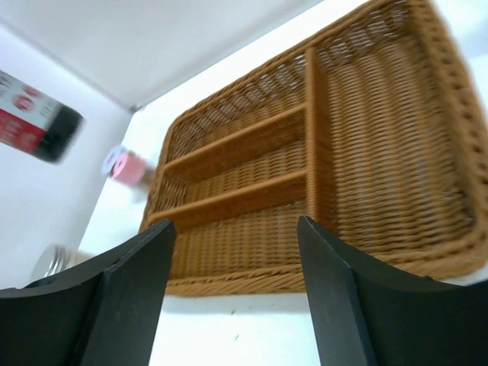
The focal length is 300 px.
The left/right gap between the gripper fingers and the red label at (x=23, y=135) measures 0.236 metres to the left.
In the pointing direction, the distance still to close between the jaws and the red-labelled bottle at (x=38, y=125) is 0.181 metres.
Seen from the wrist camera, the red-labelled bottle at (x=38, y=125) is offset from the fingertips by 0.222 metres to the left.
